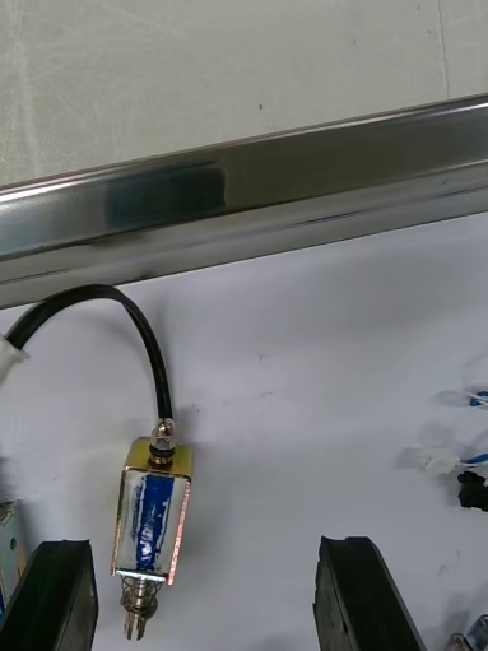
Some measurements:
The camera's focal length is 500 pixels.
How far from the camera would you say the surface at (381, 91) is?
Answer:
Seen from the camera, the surface at (381, 91) lies at a depth of 4.6in.
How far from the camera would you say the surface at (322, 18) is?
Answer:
Seen from the camera, the surface at (322, 18) lies at a depth of 4.4in.
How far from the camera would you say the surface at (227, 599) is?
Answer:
Seen from the camera, the surface at (227, 599) lies at a depth of 5.4in.
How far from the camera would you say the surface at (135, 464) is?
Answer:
Seen from the camera, the surface at (135, 464) lies at a depth of 4.6in.
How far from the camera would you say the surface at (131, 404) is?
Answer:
Seen from the camera, the surface at (131, 404) lies at a depth of 4.8in.
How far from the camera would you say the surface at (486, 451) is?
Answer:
Seen from the camera, the surface at (486, 451) lies at a depth of 5.5in.
